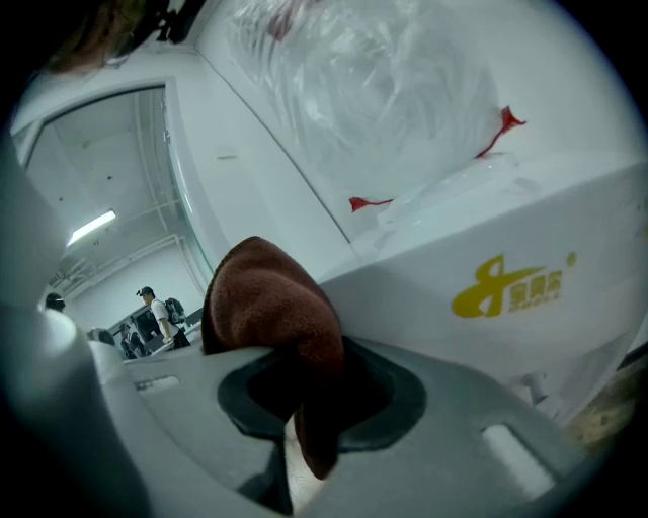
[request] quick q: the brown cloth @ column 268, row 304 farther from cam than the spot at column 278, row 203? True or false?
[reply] False.
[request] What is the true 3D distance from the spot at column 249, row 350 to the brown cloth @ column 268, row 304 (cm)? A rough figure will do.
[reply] 3 cm.
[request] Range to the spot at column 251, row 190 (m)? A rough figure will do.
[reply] 0.57 m.
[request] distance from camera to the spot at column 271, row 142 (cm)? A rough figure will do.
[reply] 42 cm.
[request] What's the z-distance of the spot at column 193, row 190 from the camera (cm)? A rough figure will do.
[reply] 44 cm.
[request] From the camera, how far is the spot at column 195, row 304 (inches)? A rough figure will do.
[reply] 120 in.
